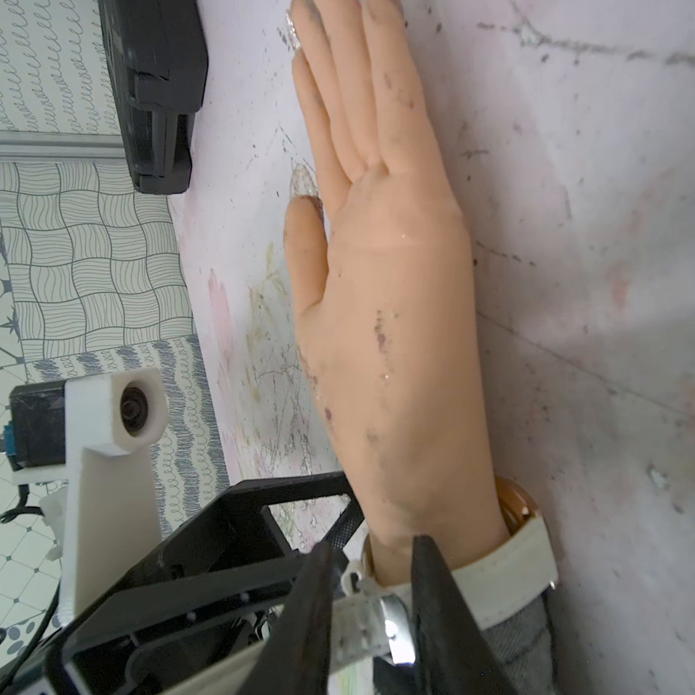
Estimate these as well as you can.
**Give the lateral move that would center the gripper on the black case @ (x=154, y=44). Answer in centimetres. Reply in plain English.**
The side offset from the fingertips to the black case @ (x=154, y=44) works out to 17 centimeters to the left.

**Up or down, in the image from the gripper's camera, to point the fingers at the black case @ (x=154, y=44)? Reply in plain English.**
In the camera picture, the vertical way to aim at the black case @ (x=154, y=44) is up.

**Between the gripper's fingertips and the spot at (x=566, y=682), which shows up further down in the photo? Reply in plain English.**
In the photo, the spot at (x=566, y=682) appears further down.

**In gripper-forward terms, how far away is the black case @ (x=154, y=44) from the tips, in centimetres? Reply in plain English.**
To be level with the black case @ (x=154, y=44), the gripper must still advance 31 centimeters.

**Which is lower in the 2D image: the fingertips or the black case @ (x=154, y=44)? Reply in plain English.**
The fingertips are lower in the 2D image.

